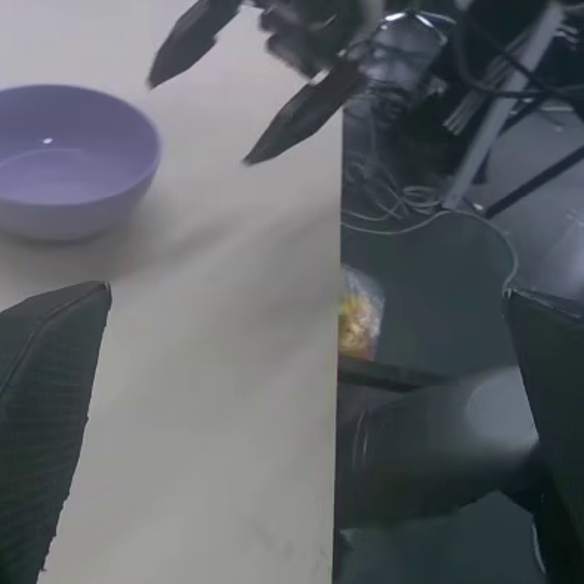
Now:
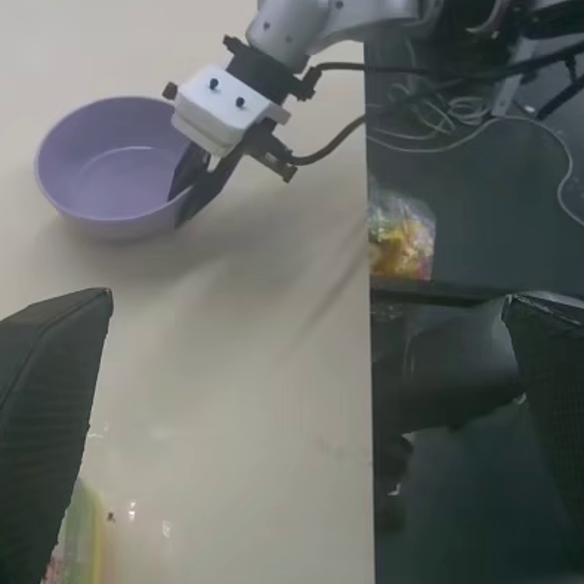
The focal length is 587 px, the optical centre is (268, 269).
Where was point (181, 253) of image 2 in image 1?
[107, 267]
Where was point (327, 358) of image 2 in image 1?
[278, 418]
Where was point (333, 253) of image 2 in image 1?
[295, 292]
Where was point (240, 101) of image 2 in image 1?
moved
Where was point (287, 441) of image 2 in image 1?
[215, 524]
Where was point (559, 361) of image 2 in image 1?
on the gripper
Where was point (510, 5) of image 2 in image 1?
moved
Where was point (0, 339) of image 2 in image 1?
on the gripper
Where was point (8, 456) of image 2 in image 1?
on the gripper
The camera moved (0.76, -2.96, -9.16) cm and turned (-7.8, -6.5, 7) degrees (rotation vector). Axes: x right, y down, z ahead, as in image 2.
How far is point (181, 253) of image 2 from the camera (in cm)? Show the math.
Match in image 1: (107, 267)
Lens distortion: small
With the camera's turn undone = (107, 267) rotated by (7.8, 6.5, -7) degrees = (172, 203)
Disparity in y = 203 - 253 = -50 px
Pixels from centre = 203 - 269 = -66 px
Depth = (focal length * move down - pixels from centre * move ahead) / disparity = (587 * (-2.96) - (-66) * (-9.16)) / (-50) = (-1737.52 - 604.56) / (-50) = -2342.08 / (-50) = 46.8 cm
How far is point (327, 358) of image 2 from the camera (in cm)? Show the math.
Match in image 1: (278, 418)
Lens distortion: small
With the camera's turn undone = (278, 418) rotated by (7.8, 6.5, -7) degrees = (357, 330)
Disparity in x = 357 - 327 = 30 px
Pixels from centre = 357 - 268 = 89 px
Depth = (focal length * move right - pixels from centre * move ahead) / disparity = (587 * 0.76 - 89 * (-9.16)) / 30 = (446.12 - (-815.24)) / 30 = 1261.36 / 30 = 42.0 cm
